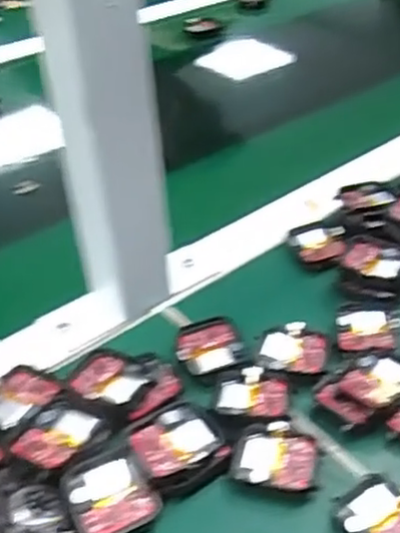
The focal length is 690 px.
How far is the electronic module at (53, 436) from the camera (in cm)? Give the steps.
Opposite edges: (18, 459), (90, 411)
Physical size ≈ 4.5 cm
Size in the image = √((90 - 18)² + (459 - 411)²) = 87 px
Distance = focal length · physical size / size in the image = 690 · 4.5 / 87 = 35.7 cm
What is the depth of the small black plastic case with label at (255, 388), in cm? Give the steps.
Opposite edges: (216, 392), (289, 392)
Physical size ≈ 4.1 cm
Size in the image = 289 - 216 = 73 px
Distance = focal length · physical size / size in the image = 690 · 4.1 / 73 = 38.8 cm
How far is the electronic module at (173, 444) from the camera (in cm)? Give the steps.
Opposite edges: (160, 409), (203, 485)
Physical size ≈ 4.5 cm
Size in the image = √((203 - 160)² + (485 - 409)²) = 87 px
Distance = focal length · physical size / size in the image = 690 · 4.5 / 87 = 35.7 cm
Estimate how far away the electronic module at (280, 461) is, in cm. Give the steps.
Opposite edges: (231, 458), (319, 457)
Physical size ≈ 4.6 cm
Size in the image = √((319 - 231)² + (458 - 457)²) = 88 px
Distance = focal length · physical size / size in the image = 690 · 4.6 / 88 = 36.1 cm
